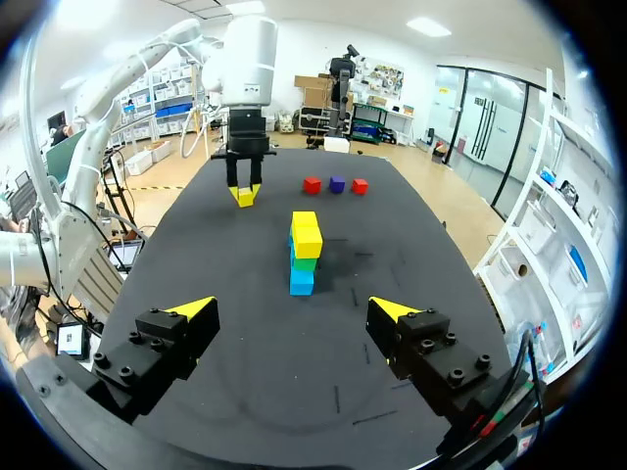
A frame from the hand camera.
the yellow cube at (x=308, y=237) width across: 32 millimeters
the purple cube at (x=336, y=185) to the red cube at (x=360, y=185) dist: 62 millimeters
